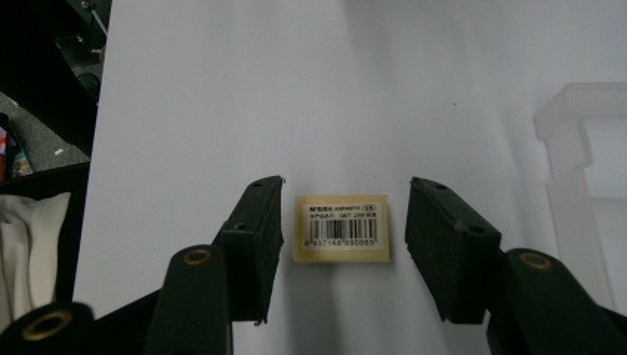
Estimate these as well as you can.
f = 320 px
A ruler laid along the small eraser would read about 0.032 metres.
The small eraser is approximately 0.022 metres in width.
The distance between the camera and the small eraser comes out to 0.110 metres.
